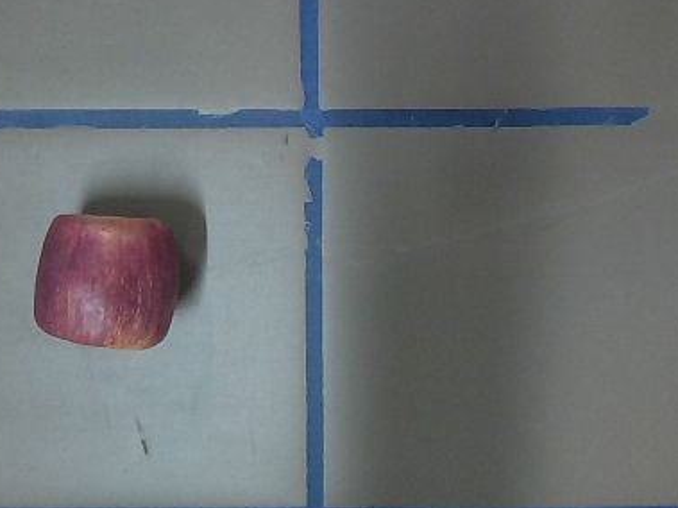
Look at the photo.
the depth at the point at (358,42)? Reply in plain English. The distance between the lens and the point at (358,42) is 450 millimeters.
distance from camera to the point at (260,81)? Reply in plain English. The depth of the point at (260,81) is 454 millimeters.
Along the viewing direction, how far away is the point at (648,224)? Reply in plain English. The depth of the point at (648,224) is 470 millimeters.
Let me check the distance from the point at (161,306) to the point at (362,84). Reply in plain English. The actual distance between the point at (161,306) and the point at (362,84) is close to 161 millimeters.
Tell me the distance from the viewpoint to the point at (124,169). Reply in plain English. The depth of the point at (124,169) is 462 millimeters.
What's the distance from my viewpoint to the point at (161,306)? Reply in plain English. The distance from the camera to the point at (161,306) is 421 millimeters.
